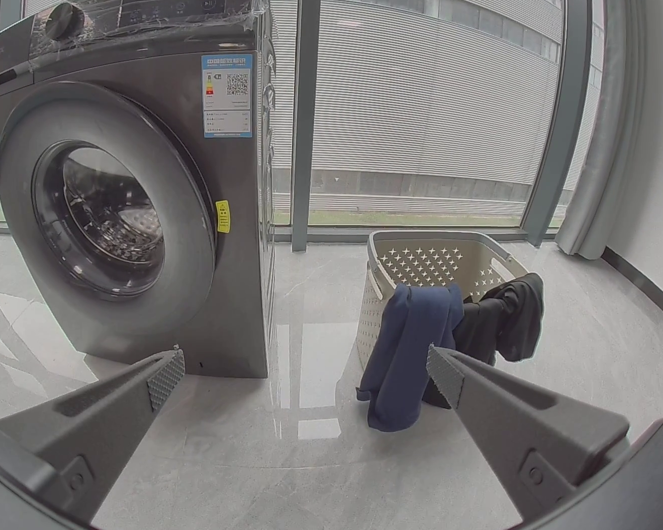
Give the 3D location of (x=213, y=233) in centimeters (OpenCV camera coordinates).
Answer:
(-17.3, -4.3, 36.0)

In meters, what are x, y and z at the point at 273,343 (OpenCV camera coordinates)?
(-0.169, 0.239, 0.771)

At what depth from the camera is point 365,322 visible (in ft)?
2.301

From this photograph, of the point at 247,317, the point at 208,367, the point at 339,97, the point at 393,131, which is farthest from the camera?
the point at 393,131

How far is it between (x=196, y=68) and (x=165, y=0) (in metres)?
0.106

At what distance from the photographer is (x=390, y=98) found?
99.8cm

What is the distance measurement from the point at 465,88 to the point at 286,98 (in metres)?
0.864

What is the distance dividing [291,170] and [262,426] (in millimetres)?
903

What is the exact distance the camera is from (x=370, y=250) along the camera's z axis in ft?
1.981

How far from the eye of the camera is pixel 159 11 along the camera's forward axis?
18.2cm

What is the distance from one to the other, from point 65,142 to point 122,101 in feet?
0.559

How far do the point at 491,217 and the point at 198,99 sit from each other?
5.552ft

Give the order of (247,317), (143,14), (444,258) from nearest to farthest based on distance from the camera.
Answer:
(143,14)
(247,317)
(444,258)

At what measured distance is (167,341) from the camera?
21.04 inches

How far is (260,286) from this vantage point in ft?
1.528

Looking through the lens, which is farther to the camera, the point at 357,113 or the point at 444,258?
the point at 357,113

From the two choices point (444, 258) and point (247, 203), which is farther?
point (444, 258)

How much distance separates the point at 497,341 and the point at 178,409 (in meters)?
0.759

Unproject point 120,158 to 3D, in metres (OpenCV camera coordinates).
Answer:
(-0.291, -0.140, 0.272)

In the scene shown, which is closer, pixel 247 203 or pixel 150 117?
pixel 150 117

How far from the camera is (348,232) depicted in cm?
129.0

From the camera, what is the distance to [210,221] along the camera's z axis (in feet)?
1.118

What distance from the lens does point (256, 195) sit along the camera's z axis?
364mm
